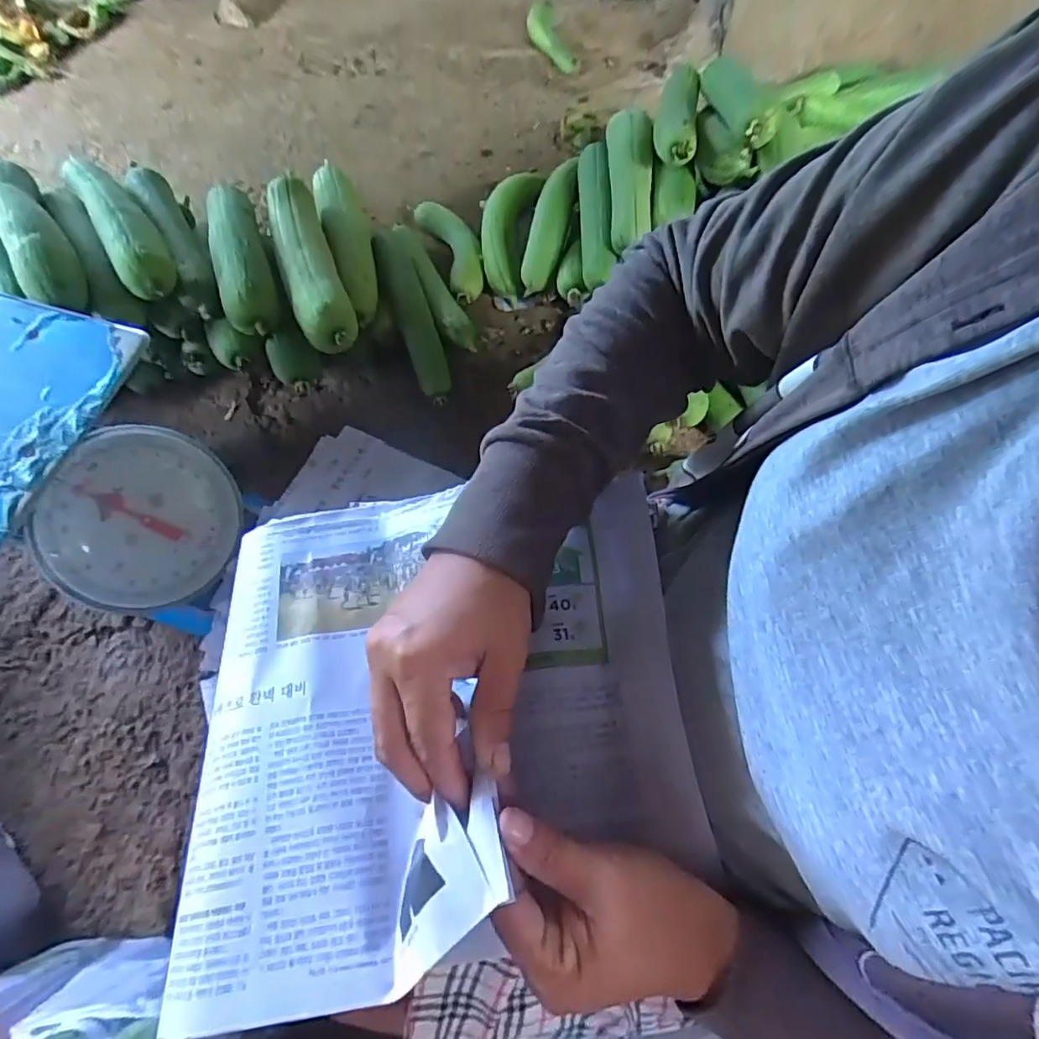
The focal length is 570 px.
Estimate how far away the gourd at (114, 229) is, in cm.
72.9
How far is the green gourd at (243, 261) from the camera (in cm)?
74.4
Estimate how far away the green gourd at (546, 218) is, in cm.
82.5
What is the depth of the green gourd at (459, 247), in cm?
91.3
